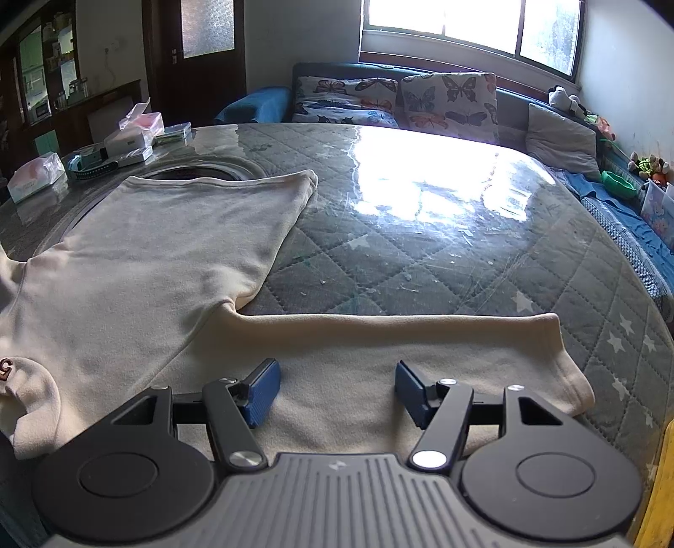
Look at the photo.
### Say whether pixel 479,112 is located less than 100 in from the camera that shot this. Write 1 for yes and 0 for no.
1

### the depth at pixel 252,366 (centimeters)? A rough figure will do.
Estimated at 16 cm.

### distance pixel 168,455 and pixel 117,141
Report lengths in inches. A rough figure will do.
Approximately 24 in.

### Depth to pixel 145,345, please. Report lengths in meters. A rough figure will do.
The camera is 0.17 m from pixel 145,345.

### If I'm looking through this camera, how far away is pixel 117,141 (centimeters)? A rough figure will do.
Looks like 41 cm.

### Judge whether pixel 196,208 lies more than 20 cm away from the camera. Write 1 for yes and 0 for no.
1

